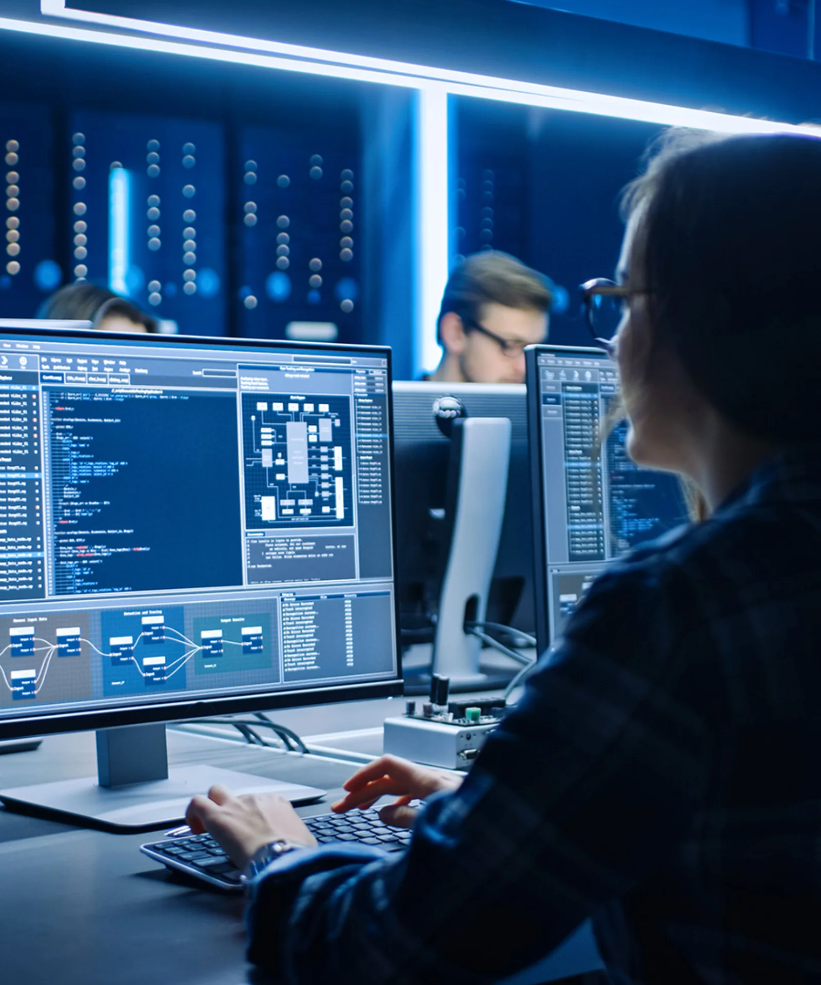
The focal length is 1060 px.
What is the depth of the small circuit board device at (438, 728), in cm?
126.3
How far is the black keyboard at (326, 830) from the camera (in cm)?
91.9
